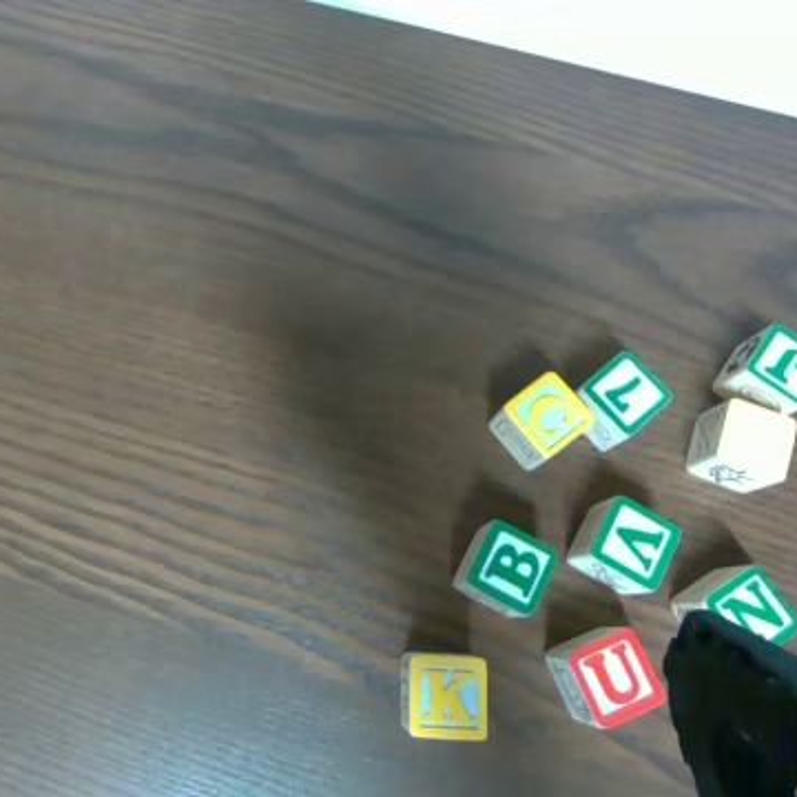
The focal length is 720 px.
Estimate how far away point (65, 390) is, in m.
0.35
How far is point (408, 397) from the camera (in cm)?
34.7
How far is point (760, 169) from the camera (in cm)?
38.6
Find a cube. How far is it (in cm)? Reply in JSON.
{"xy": [612, 689], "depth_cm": 28.0}
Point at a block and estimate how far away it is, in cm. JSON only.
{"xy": [744, 435], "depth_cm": 30.9}
